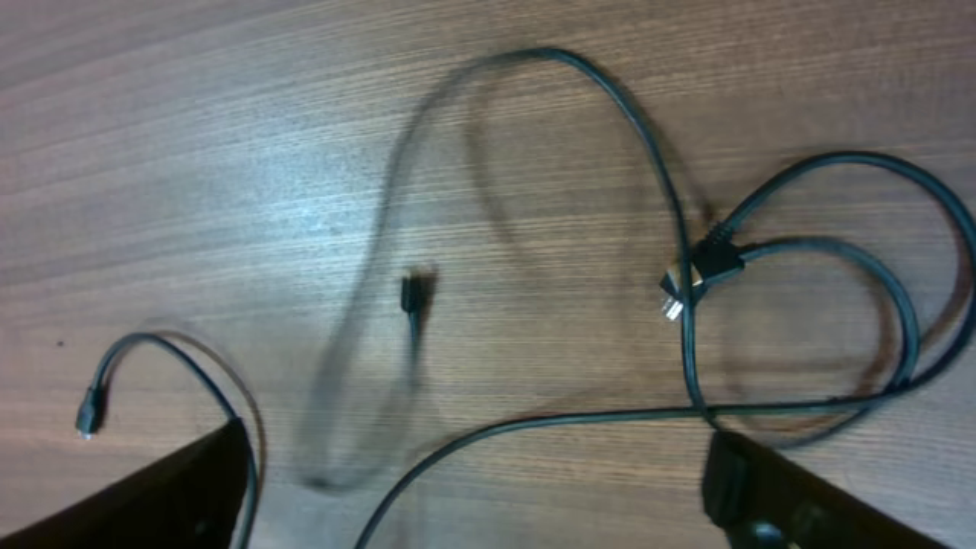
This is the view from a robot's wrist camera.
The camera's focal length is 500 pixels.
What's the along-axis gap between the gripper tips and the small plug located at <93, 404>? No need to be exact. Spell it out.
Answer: Twenty-two centimetres.
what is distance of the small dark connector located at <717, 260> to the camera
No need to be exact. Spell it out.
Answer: Twenty-four centimetres.
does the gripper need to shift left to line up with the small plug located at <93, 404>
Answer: Yes.
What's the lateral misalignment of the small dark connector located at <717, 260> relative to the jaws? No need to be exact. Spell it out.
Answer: Right by eleven centimetres.
